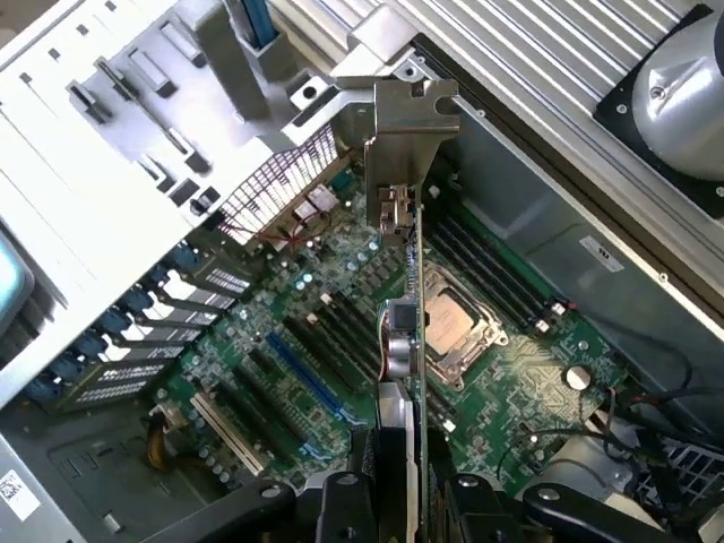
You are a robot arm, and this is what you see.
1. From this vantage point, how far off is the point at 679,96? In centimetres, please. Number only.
38.2
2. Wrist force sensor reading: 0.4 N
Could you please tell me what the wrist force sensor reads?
The wrist force sensor reads 0.4 N.
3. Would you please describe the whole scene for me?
An open metal computer case sits on a ribbed metal surface, with a green circuit board full of slots and a processor inside it. In the foreground, black gripper fingers hold an expansion card with a metal bracket, seen edge-on above the case.
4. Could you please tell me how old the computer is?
Can't tell from the photo.
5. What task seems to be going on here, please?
Installing or removing a computer expansion card.
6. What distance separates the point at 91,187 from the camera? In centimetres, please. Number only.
45.0
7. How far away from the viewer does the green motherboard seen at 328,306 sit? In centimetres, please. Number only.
39.4
